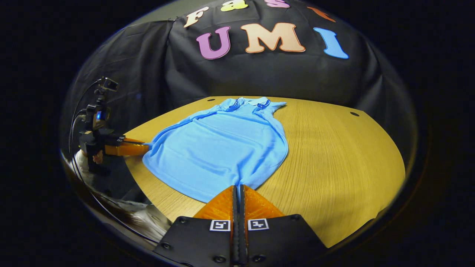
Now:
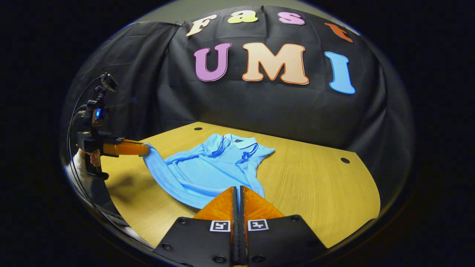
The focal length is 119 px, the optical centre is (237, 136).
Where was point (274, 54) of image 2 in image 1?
[270, 31]
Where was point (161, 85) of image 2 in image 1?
[168, 70]
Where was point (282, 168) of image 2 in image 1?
[296, 114]
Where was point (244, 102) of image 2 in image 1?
[251, 71]
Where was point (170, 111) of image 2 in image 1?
[181, 92]
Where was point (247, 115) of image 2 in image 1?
[255, 82]
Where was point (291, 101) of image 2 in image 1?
[293, 66]
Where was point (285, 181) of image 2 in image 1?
[302, 121]
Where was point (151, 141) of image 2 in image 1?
[165, 116]
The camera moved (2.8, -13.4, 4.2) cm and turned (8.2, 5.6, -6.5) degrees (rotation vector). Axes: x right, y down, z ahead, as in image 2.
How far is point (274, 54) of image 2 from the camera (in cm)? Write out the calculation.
In image 1: (270, 31)
Lens distortion: too large to triangulate
Depth ≈ 47.4 cm
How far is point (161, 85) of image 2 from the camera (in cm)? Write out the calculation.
In image 1: (168, 70)
Lens distortion: too large to triangulate
Depth ≈ 72.3 cm
